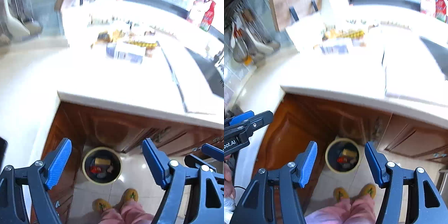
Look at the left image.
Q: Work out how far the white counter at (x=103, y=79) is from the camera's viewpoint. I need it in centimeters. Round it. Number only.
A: 30
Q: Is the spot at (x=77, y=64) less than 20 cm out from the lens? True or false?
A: False.
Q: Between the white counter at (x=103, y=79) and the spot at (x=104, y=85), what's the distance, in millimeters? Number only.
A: 23
